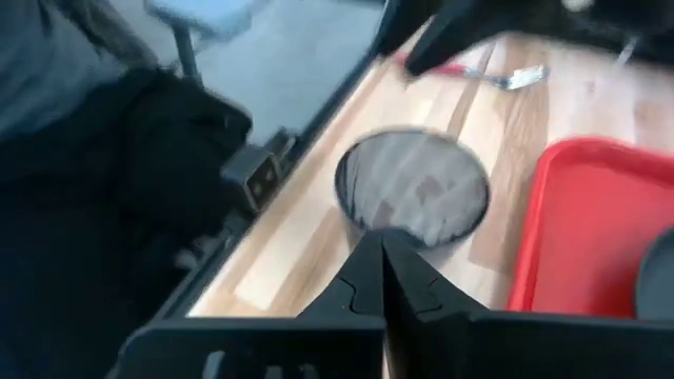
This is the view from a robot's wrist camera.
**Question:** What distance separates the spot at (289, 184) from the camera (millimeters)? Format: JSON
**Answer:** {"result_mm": 328}

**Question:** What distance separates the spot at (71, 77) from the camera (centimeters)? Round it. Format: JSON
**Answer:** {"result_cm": 47}

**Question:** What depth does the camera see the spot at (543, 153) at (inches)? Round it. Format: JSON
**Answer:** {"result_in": 13}

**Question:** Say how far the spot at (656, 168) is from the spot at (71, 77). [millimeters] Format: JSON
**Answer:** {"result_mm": 701}

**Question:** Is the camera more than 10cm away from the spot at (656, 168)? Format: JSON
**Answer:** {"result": true}

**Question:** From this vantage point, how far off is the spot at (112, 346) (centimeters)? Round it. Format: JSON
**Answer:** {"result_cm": 45}

